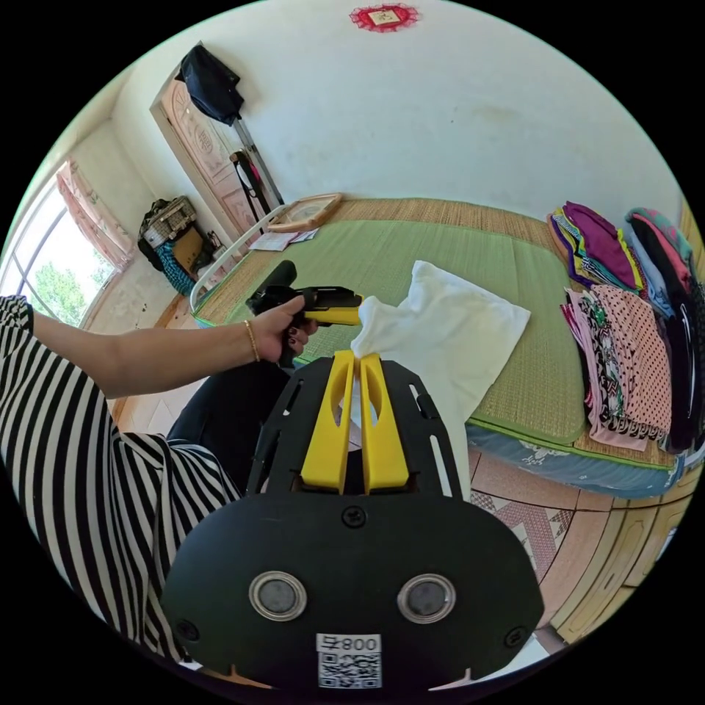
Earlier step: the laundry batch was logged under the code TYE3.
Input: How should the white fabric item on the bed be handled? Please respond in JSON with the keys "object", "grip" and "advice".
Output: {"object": "white fabric item", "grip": "gentle pinch at the edge", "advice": "Move slowly and avoid pulling hard, so that the fabric does not stretch or tear."}
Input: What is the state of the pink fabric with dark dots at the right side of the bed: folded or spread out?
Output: Folded
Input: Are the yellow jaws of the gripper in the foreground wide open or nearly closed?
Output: Nearly closed
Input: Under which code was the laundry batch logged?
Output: The laundry batch was logged under the code TYE3.
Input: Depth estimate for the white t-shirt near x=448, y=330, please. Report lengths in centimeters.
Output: 45.1 centimetres
